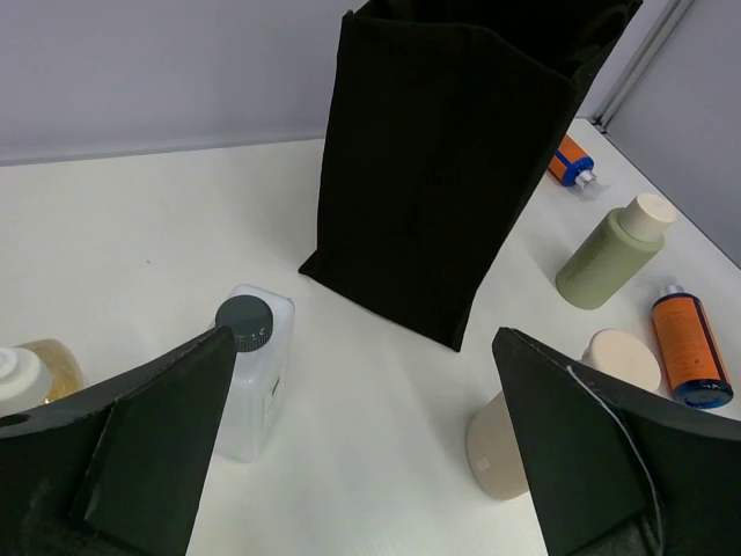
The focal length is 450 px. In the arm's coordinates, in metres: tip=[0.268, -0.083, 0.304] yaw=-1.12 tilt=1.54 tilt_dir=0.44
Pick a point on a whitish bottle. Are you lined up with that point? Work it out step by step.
Whitish bottle: at (256, 375)
Going straight down, the gripper lands at: (300, 520)
Offset right in the picture ~ -0.044 m
Offset up in the picture ~ 0.056 m
Picture right, in the arm's axes = (cos(yaw), sin(yaw)) = (cos(-1.12), sin(-1.12)) = (0.436, -0.900)
Picture up, in the arm's axes = (-sin(yaw), cos(yaw)) = (0.900, 0.436)
Move = offset right * picture right + offset up * picture up = -0.044 * (0.436, -0.900) + 0.056 * (0.900, 0.436) = (0.031, 0.064) m
New position = tip + move = (0.268, -0.083) + (0.031, 0.064) = (0.299, -0.019) m
Length of the move = sqrt(0.031**2 + 0.064**2) = 0.071 m
Lined up (within 0.02 m)? 0.071 >= 0.02, so no
